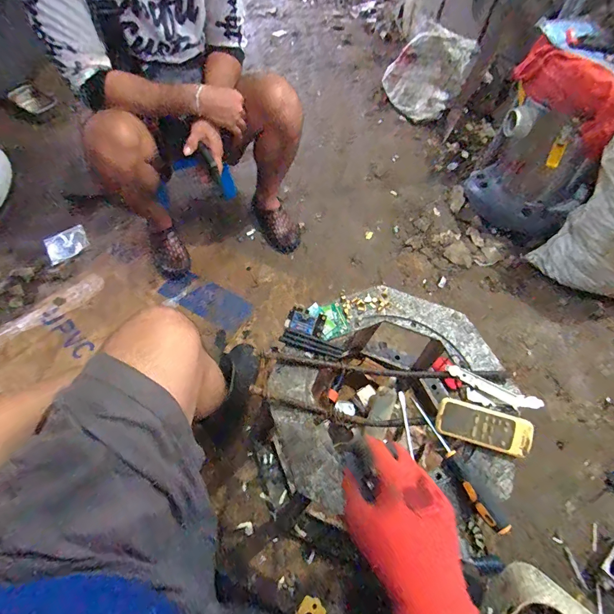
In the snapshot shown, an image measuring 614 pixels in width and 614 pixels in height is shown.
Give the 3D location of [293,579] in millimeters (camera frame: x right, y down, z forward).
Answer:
(-28, 555, 720)

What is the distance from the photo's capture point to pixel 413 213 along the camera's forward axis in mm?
1311

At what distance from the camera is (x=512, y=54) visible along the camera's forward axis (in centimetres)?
135.9

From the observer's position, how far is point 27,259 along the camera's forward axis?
3.528 feet

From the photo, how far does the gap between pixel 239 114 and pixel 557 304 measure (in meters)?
1.070

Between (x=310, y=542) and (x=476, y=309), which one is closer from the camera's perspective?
(x=310, y=542)

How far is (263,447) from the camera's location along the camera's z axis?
0.836 metres

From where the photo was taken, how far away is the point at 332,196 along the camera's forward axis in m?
1.308

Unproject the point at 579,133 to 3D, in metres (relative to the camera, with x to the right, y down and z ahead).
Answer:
(0.756, -0.482, 0.979)

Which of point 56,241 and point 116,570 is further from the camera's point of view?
point 56,241

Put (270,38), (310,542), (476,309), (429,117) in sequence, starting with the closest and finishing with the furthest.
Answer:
(310,542), (476,309), (429,117), (270,38)

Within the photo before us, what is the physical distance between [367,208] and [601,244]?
2.302ft

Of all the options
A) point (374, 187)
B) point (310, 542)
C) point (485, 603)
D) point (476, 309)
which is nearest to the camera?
point (485, 603)

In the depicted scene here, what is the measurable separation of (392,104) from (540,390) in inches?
51.43

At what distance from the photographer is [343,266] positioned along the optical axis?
1.167 m

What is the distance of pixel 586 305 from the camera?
1.090m

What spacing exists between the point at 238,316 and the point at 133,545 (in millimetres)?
700

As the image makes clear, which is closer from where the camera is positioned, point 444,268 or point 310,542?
point 310,542

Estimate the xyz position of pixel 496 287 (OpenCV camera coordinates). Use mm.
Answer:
(614, -63, 1141)

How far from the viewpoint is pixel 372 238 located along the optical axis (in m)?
1.235

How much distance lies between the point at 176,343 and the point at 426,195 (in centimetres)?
121.1

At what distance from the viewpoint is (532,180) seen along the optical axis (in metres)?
1.230

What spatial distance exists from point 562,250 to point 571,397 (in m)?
0.453
